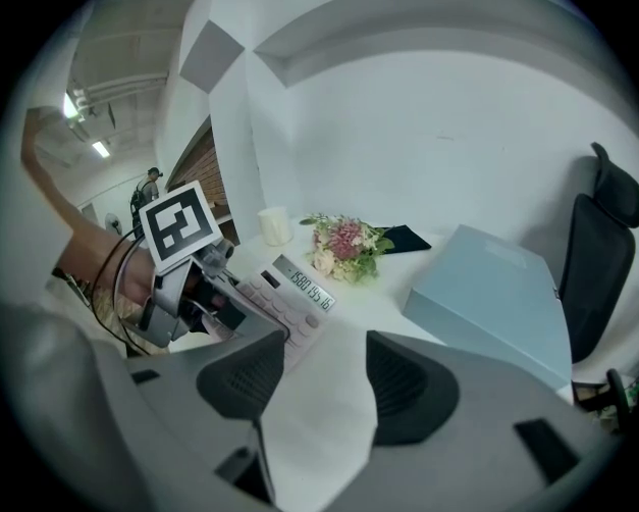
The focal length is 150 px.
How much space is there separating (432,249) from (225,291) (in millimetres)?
428

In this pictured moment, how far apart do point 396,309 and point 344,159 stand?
528 millimetres

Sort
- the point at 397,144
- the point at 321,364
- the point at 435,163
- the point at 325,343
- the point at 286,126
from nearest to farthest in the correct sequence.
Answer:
the point at 321,364 → the point at 325,343 → the point at 435,163 → the point at 397,144 → the point at 286,126

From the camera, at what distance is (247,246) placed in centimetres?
45.4

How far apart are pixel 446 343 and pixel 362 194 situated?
51.9 cm

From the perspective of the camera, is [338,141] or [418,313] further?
[338,141]

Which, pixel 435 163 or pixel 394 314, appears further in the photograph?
pixel 435 163

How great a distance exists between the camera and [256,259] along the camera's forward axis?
0.382 metres

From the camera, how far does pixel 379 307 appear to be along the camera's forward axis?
0.223 m

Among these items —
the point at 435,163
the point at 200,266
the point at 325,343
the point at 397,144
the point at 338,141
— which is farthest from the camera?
the point at 338,141

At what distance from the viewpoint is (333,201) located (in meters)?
0.621

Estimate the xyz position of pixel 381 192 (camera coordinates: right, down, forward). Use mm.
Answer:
(217, -224, 491)

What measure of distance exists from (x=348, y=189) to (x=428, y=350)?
58.7 cm

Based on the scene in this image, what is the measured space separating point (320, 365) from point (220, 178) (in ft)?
4.928

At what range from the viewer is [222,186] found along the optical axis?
44.81 inches

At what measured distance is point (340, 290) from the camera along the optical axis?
0.264 m

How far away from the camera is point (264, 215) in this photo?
39.2cm

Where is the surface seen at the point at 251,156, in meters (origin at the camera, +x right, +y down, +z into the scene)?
(-0.264, -0.381, 0.501)

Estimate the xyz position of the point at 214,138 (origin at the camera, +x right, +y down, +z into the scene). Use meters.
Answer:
(-0.558, -0.619, 0.597)

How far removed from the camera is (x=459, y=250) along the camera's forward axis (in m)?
0.228

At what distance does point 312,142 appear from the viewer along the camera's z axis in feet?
1.766

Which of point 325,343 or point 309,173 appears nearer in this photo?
point 325,343

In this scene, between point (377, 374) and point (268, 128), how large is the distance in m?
0.734
